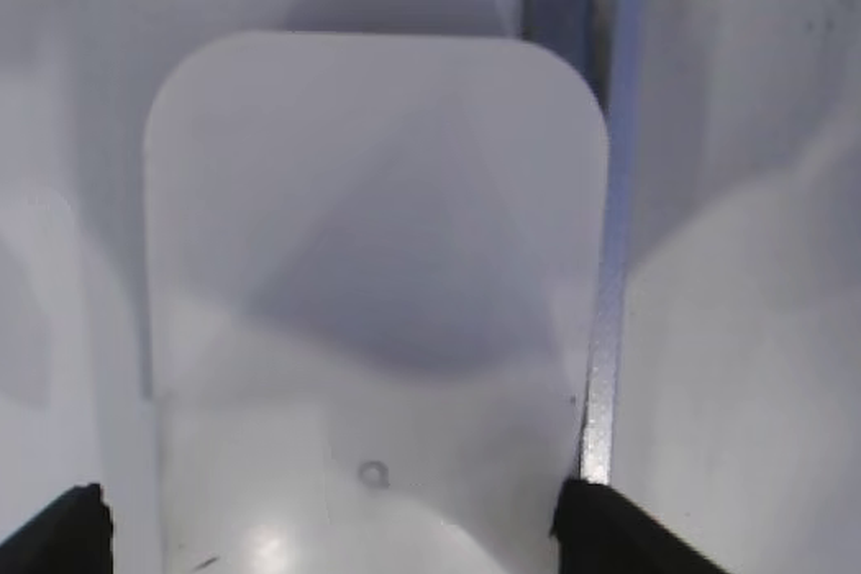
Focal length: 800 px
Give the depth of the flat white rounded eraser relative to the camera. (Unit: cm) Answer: 11.8
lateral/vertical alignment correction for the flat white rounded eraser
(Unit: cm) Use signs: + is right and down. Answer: (+0.6, -1.8)
